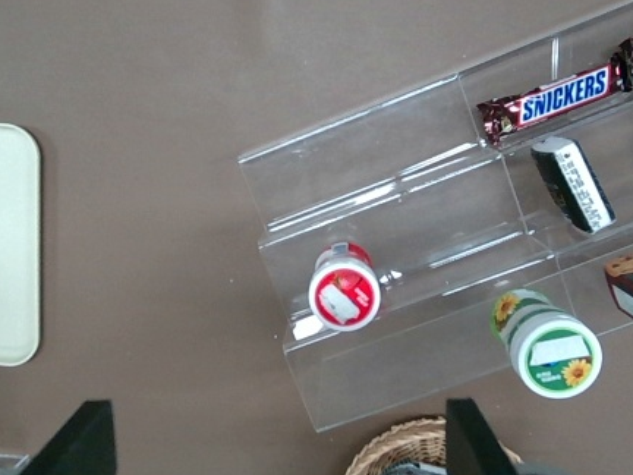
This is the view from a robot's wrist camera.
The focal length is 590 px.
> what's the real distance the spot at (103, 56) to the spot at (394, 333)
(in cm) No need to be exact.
39 centimetres
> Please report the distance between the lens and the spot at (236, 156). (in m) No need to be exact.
0.58 metres
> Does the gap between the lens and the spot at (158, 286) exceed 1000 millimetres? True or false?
False
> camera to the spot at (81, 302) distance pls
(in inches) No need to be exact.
24 inches
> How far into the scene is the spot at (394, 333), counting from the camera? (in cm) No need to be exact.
57 centimetres
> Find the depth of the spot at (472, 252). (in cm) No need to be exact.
57 centimetres
